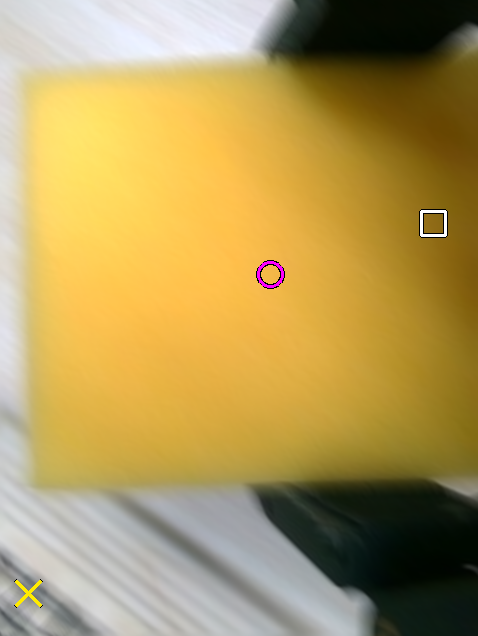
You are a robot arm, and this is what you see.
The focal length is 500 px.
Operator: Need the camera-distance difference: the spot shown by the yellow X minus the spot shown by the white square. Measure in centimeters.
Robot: Approx. 7.2 cm.
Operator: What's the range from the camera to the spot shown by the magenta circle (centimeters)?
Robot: Approx. 7.7 cm.
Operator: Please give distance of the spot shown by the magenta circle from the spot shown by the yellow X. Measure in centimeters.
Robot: Approx. 13.4 cm.
